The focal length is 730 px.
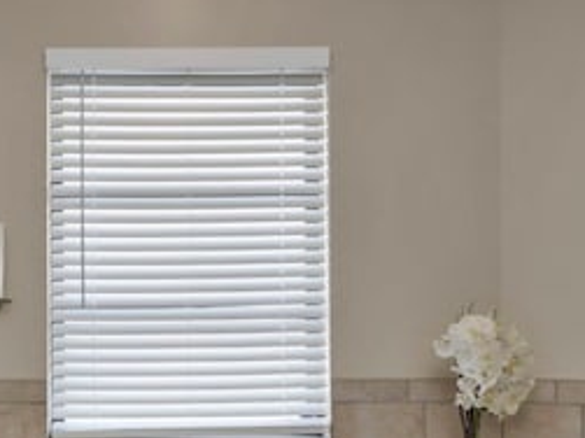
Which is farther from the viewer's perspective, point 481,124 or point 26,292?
point 481,124

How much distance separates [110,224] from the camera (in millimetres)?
2115

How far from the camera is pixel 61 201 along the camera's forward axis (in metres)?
2.09

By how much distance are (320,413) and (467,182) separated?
2.68 ft

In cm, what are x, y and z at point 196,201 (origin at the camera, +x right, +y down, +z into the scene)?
(-29, -5, 218)

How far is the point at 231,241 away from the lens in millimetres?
2191

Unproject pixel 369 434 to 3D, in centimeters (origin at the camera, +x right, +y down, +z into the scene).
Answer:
(22, 64, 219)

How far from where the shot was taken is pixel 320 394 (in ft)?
7.17

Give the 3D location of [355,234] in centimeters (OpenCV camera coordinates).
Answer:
(17, 5, 227)

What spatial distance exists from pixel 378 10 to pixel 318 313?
36.4 inches

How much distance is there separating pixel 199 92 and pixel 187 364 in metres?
0.81

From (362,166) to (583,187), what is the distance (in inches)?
23.3

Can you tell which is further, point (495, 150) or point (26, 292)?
point (495, 150)

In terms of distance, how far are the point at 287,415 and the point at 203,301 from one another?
42cm

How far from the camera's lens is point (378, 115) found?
233cm

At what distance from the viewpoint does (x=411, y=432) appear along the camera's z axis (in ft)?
7.25

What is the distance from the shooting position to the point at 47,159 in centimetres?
209

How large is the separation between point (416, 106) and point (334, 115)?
246mm

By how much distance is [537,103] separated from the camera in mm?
2347

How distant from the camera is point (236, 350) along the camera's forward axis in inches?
84.7
